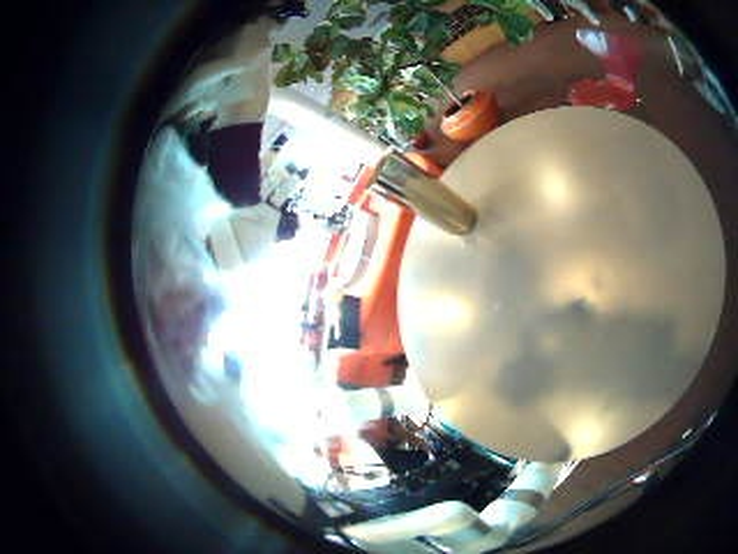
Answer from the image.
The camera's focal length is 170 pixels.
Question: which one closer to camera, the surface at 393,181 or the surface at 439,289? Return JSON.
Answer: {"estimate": "surface at 393,181"}

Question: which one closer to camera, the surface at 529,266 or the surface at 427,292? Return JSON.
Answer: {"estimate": "surface at 529,266"}

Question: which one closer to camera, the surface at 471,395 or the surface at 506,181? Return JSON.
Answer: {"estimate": "surface at 471,395"}

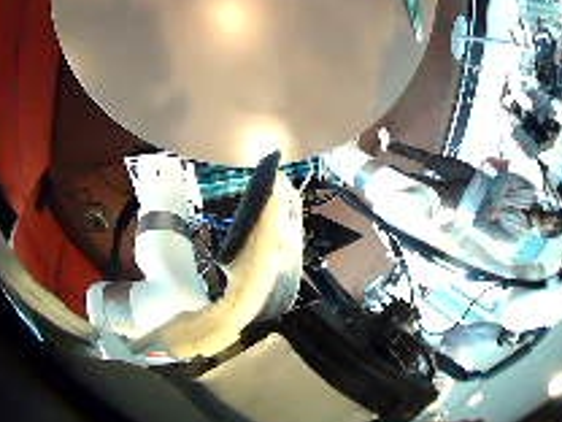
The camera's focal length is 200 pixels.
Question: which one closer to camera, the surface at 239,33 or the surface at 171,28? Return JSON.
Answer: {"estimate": "surface at 171,28"}

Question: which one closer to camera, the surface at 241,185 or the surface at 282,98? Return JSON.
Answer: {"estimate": "surface at 282,98"}

